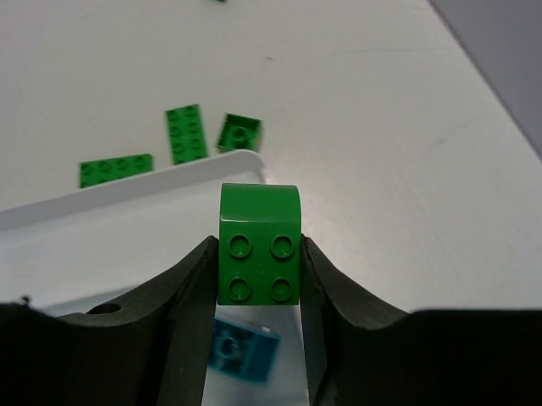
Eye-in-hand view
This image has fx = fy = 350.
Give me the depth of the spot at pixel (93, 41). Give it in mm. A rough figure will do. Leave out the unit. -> 353
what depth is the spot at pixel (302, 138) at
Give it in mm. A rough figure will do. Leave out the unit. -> 312
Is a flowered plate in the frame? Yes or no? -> No
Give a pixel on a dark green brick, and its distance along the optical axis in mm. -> (260, 244), 134 mm
